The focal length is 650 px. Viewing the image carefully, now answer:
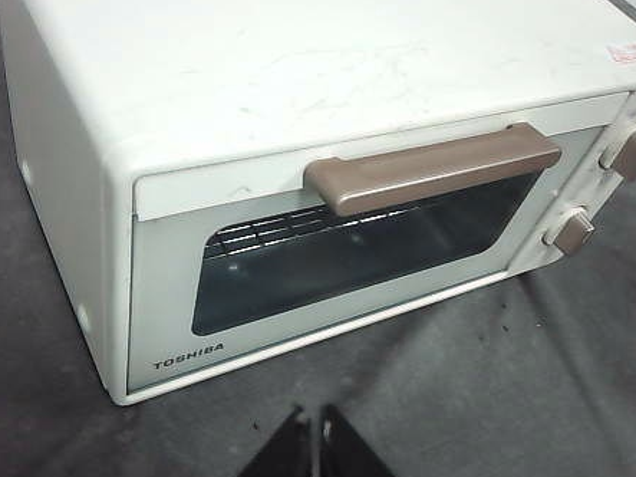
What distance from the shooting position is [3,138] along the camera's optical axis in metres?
0.523

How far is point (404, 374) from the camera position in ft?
1.492

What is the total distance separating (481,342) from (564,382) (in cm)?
6.7

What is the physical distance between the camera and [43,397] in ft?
1.256

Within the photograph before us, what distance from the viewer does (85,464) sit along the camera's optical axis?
361mm

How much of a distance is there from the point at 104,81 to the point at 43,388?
0.211 metres

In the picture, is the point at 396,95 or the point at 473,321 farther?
the point at 473,321

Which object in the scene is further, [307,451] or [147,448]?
[147,448]

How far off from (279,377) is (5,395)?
6.50 inches

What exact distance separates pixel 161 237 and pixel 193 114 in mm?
53

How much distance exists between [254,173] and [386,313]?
0.705 ft

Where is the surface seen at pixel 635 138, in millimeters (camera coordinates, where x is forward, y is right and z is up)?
(411, 197, 62)

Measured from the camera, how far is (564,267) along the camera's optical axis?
1.878 ft

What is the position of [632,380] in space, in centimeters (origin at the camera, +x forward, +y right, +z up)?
(50.1, 24.2, -10.9)

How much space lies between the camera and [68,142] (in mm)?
290

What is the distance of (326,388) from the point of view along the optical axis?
1.419 feet

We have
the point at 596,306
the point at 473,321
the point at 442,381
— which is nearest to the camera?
the point at 442,381

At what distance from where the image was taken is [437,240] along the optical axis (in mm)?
520

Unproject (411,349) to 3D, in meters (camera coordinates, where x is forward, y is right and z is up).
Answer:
(0.471, 0.068, -0.081)

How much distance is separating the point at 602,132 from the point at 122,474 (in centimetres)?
34.3

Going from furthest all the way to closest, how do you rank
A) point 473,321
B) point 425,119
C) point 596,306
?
point 596,306
point 473,321
point 425,119

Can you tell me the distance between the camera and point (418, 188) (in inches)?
11.30

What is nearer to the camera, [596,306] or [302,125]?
[302,125]
